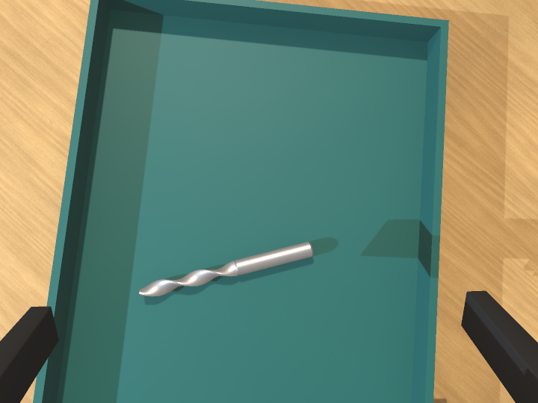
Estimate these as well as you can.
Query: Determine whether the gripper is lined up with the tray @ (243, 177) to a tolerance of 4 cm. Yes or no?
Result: yes
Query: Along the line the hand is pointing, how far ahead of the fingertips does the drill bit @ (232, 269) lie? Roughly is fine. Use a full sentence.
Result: To be level with the drill bit @ (232, 269), the gripper must still advance 5 cm.
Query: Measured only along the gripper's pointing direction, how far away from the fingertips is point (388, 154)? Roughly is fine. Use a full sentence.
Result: Along the gripper's pointing direction, point (388, 154) lies ahead of the fingertips by 8 cm.
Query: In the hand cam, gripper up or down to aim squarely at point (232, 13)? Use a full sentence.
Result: Going by the hand-eye camera, the hand must shift toward point (232, 13) up.
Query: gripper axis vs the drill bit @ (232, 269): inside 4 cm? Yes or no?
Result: yes
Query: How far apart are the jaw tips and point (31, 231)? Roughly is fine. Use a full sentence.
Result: Measured at the fingertips, my distance to point (31, 231) is 11 cm.
